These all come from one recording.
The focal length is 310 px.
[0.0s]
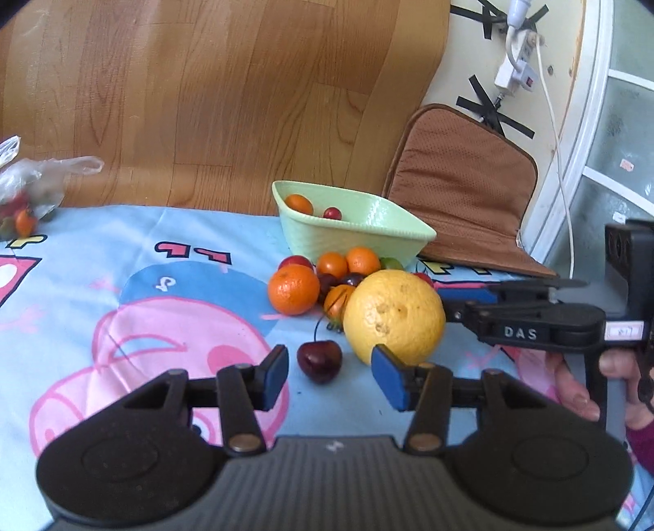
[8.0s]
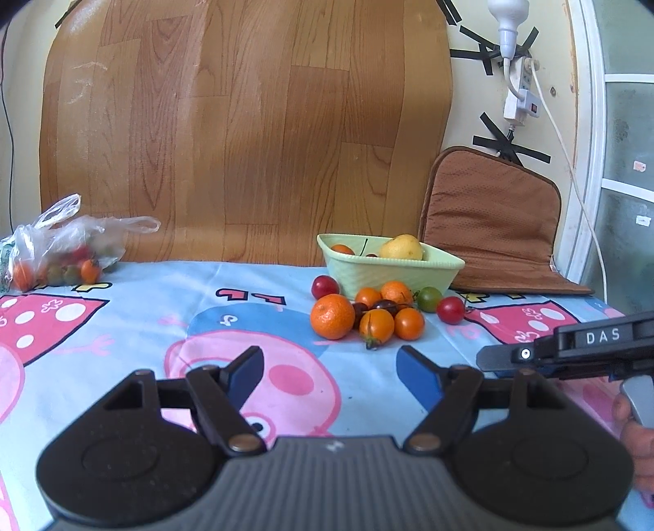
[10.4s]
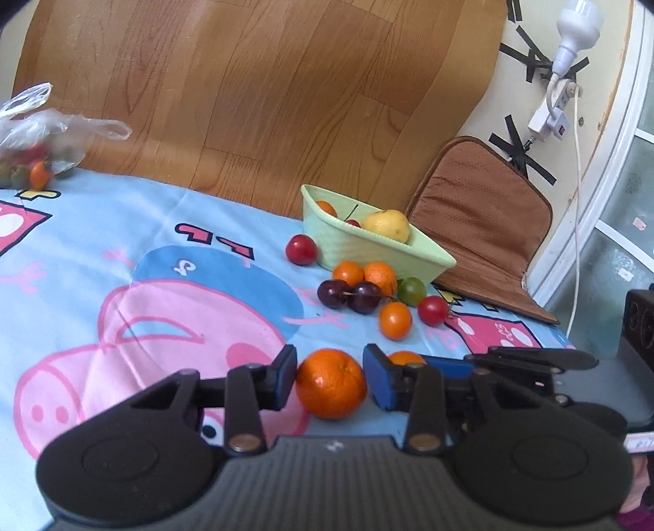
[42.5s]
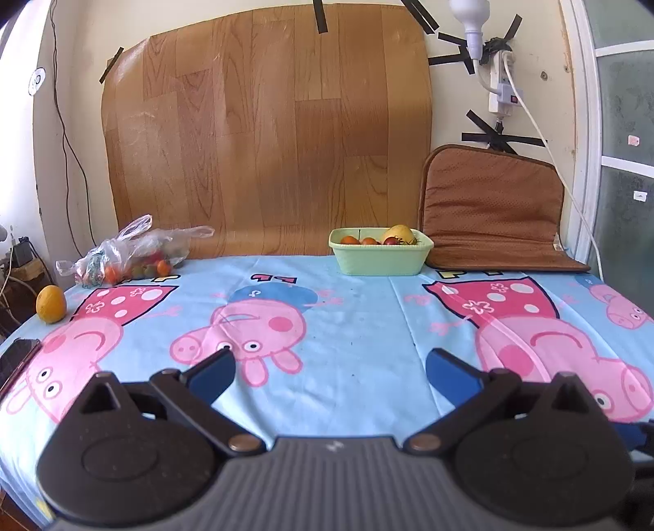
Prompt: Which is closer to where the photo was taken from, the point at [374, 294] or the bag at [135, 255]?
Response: point at [374, 294]

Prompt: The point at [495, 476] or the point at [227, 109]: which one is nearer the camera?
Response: point at [495, 476]

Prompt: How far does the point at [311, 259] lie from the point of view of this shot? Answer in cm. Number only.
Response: 57.6

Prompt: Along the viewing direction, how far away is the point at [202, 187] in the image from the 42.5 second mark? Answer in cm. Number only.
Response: 60.4

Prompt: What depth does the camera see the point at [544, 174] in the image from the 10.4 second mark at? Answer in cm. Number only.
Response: 50.3

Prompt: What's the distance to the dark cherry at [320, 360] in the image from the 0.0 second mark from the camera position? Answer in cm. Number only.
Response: 17.1

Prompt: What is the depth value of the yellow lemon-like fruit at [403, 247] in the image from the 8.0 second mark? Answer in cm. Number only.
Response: 42.3

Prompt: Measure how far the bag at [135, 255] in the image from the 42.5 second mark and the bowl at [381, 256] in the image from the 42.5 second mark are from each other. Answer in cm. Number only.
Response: 45.6

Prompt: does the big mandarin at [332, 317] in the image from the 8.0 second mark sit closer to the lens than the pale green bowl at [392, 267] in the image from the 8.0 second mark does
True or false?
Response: true

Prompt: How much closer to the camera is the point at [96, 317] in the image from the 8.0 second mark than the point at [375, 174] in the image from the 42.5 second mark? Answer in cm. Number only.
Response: 35.3

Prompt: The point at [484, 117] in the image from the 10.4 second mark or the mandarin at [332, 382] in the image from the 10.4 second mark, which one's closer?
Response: mandarin at [332, 382] in the image from the 10.4 second mark

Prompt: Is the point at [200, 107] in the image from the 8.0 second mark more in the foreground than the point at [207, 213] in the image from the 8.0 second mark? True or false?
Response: true

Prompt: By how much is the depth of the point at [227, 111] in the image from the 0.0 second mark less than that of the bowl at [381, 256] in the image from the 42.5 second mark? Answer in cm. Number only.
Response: 12.0

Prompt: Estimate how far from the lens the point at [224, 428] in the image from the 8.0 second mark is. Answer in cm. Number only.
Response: 6.2

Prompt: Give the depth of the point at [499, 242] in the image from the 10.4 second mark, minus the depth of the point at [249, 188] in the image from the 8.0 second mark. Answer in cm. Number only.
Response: 10.1

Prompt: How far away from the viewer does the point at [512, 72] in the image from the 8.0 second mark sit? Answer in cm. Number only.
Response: 40.9

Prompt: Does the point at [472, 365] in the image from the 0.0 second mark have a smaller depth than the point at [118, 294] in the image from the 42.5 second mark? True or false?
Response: true

